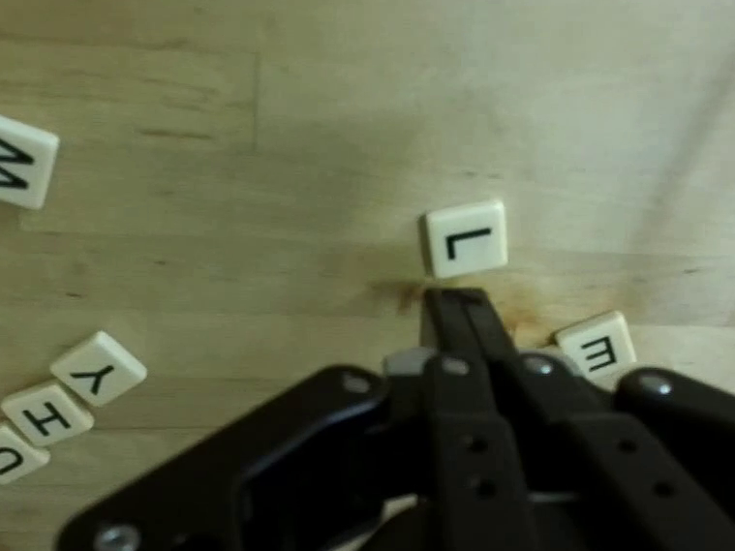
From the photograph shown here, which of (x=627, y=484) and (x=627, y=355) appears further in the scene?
(x=627, y=355)

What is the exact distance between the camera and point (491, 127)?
6.51 inches

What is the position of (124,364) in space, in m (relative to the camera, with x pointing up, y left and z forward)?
(-0.024, 0.065, 0.187)

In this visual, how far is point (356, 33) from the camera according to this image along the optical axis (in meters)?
0.149

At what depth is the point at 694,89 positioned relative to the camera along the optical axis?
0.166 meters

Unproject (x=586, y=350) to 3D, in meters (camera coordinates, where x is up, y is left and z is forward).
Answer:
(-0.021, -0.061, 0.203)

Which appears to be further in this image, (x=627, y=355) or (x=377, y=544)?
(x=627, y=355)

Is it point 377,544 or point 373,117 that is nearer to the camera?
point 377,544

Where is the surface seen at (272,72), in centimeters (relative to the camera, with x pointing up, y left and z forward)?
(4.4, 2.1, 15.2)

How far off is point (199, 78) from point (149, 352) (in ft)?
0.259

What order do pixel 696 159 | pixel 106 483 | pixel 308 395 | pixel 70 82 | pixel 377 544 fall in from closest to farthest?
pixel 377 544 < pixel 308 395 < pixel 70 82 < pixel 696 159 < pixel 106 483

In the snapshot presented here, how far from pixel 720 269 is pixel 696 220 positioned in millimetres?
20

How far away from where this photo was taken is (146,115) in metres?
0.154

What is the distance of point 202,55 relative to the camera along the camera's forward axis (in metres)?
0.148

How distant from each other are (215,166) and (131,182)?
0.020 m

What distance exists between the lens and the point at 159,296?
182mm

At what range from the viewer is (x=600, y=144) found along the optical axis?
17.1 cm

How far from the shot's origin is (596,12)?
15.3 cm

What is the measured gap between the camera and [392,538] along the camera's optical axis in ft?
0.294

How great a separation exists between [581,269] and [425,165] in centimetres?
5.4

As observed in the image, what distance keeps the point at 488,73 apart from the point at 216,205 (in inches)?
2.74

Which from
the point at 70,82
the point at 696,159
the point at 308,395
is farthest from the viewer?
the point at 696,159

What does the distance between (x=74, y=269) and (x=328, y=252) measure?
64 mm
